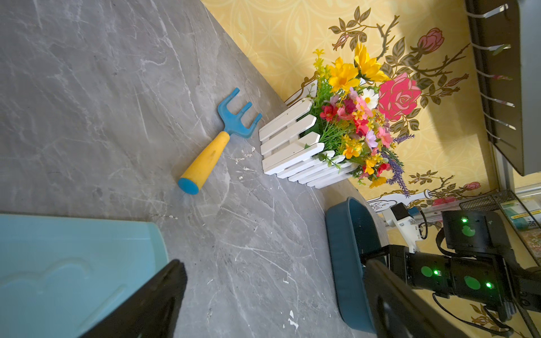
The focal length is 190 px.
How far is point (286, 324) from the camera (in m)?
0.260
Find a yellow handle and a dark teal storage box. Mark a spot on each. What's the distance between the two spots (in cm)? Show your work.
Yellow handle: at (194, 177), depth ≈ 21.1 cm
Dark teal storage box: at (352, 233), depth ≈ 36.4 cm
Difference in the image plane ≈ 26.5 cm
Depth difference = 36.4 - 21.1 = 15.3 cm
Distance = √(difference in the image plane² + depth difference²) = √(26.5² + 15.3²) = 30.6 cm
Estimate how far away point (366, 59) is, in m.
0.261
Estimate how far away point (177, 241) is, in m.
0.197
